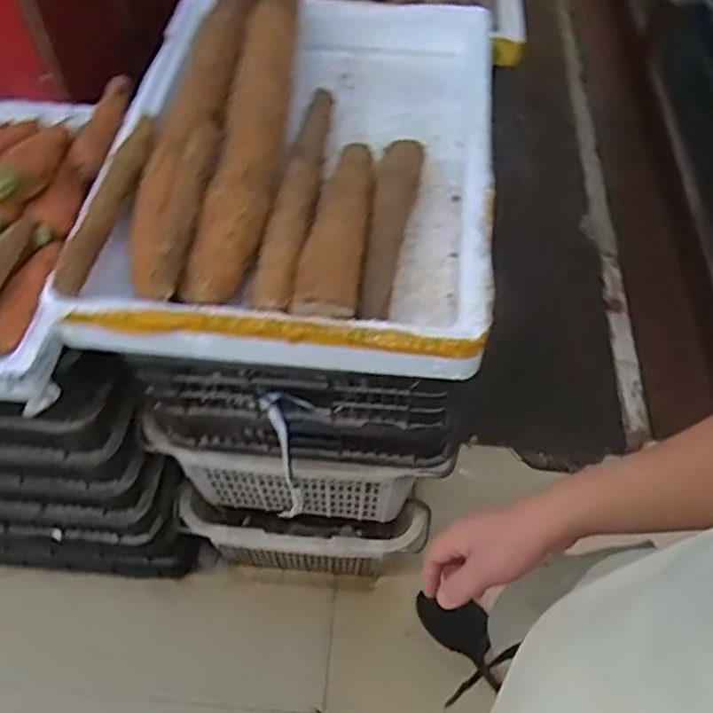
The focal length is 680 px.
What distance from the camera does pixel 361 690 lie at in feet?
4.06

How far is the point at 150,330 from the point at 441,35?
1.898ft

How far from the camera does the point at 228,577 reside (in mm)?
1344

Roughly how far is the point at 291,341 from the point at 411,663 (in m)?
0.84

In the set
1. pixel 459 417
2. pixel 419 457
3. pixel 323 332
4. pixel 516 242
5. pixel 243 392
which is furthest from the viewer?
pixel 516 242

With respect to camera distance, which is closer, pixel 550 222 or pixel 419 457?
pixel 419 457

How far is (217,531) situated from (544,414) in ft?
2.60

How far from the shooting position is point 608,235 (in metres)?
1.85

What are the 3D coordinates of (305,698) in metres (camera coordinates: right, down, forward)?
(-0.094, 0.627, 1.240)

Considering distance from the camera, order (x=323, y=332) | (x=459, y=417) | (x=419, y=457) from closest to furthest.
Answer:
(x=323, y=332)
(x=419, y=457)
(x=459, y=417)

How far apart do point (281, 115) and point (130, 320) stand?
319mm

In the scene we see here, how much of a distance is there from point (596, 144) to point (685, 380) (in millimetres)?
805

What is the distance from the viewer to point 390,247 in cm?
73.3

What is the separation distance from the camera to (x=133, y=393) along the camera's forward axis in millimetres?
857

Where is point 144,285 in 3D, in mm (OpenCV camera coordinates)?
(-210, -70, 671)

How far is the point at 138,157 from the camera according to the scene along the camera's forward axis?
753 mm

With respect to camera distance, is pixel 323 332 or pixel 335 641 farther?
pixel 335 641

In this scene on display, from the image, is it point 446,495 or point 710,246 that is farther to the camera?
point 710,246

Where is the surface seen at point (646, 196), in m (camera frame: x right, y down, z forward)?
(0.810, -0.448, 1.891)

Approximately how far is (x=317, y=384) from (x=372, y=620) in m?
0.72

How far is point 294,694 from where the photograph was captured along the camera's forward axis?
1.25m

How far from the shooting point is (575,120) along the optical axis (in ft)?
6.73

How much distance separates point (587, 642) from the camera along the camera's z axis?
36.5cm
